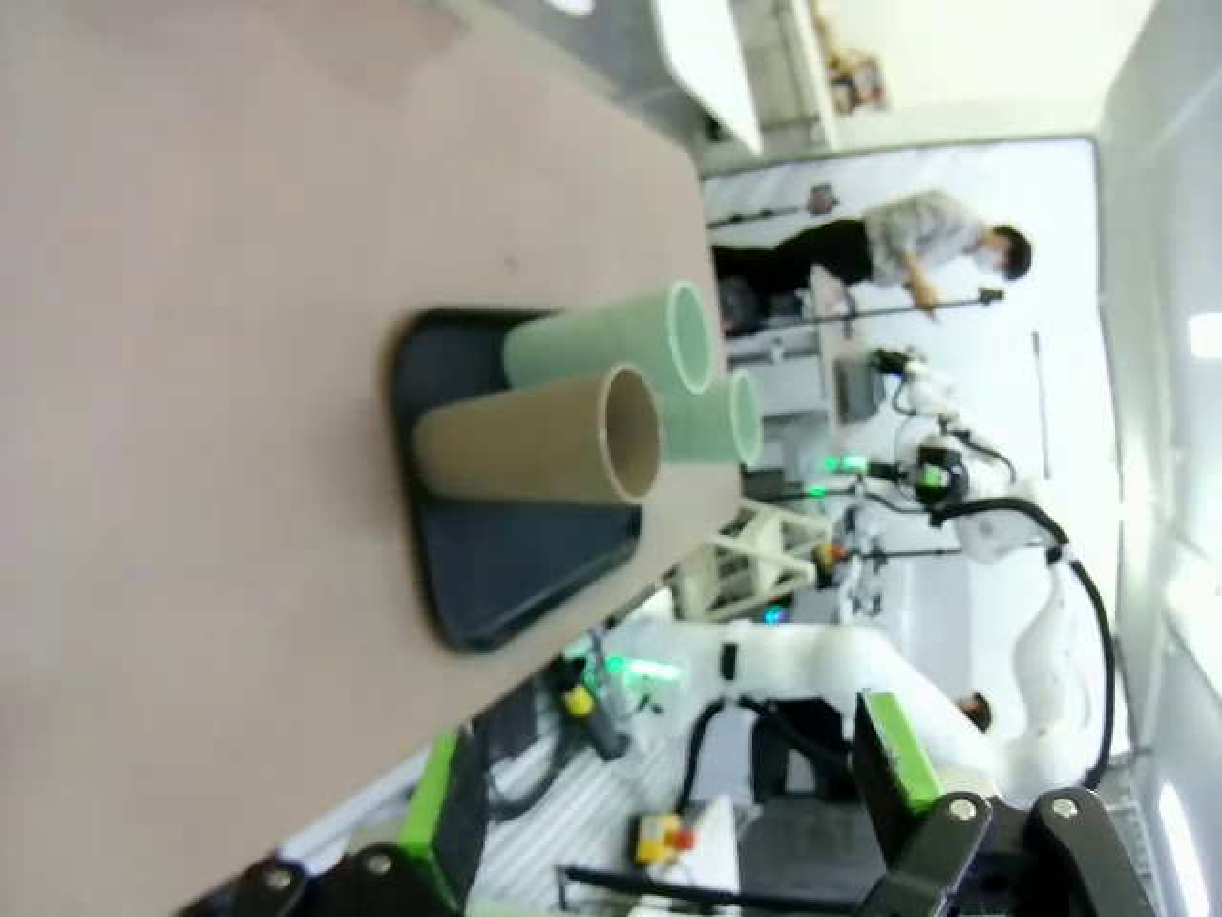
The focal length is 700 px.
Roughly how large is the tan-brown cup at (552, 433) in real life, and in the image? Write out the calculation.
Real size ≈ 16.9 cm
Edges: (413, 433), (659, 433)
Size in the image = 659 - 413 = 246 px
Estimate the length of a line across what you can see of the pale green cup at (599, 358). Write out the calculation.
Real size ≈ 17.3 cm
Edges: (509, 381), (709, 331)
Size in the image = sqrt((709 - 509)^2 + (381 - 331)^2) = 206 px
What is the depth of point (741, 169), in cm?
343.9
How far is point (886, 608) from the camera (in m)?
2.628
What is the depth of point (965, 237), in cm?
224.4
